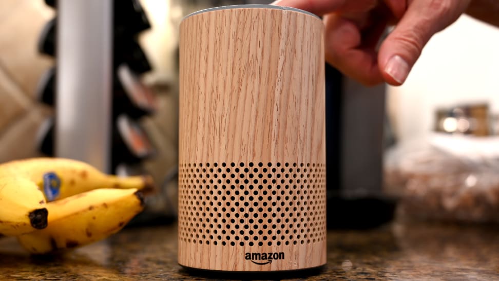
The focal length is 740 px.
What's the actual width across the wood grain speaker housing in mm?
88 millimeters.

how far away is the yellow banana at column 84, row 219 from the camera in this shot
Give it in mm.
514 millimeters.

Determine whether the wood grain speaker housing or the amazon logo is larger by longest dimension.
The wood grain speaker housing.

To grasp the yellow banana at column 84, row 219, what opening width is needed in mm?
35 millimeters.

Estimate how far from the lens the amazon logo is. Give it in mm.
447 millimeters.

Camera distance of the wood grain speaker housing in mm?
447 millimeters.

